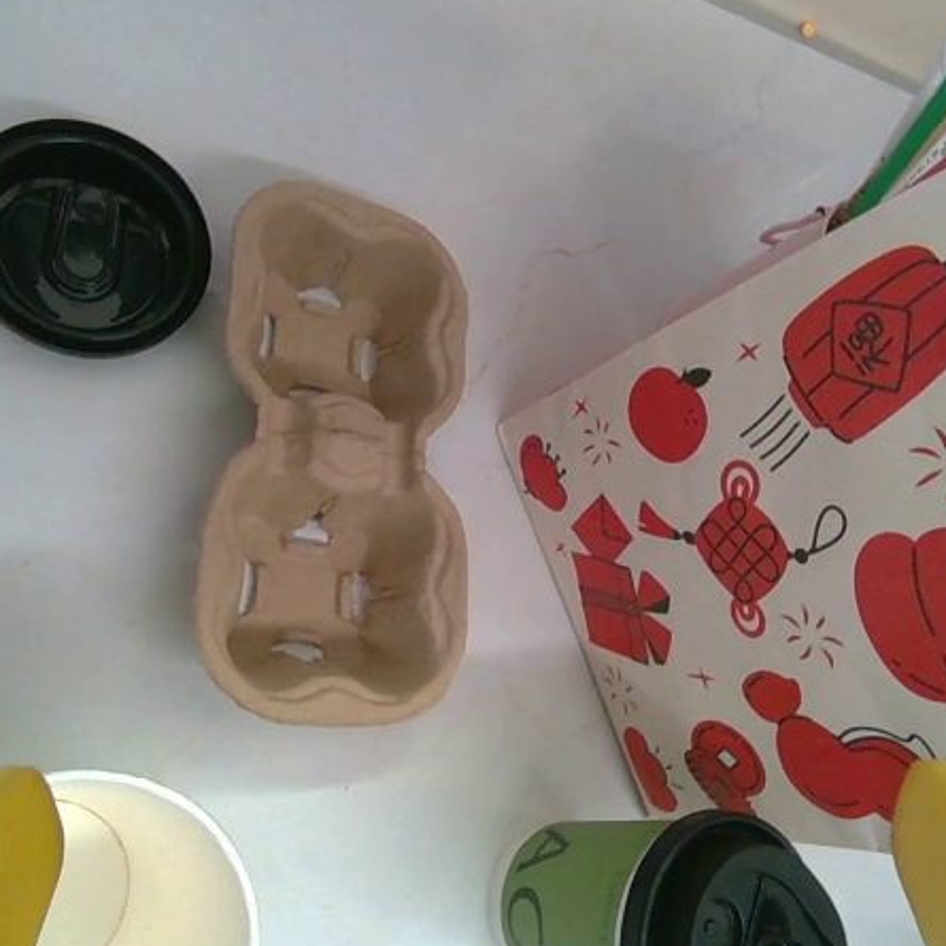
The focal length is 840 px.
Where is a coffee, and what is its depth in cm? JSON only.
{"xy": [683, 923], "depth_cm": 25.8}
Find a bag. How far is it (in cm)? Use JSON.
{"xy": [885, 458], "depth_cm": 25.6}
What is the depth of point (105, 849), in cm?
27.9
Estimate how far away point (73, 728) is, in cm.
29.0
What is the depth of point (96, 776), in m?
0.191
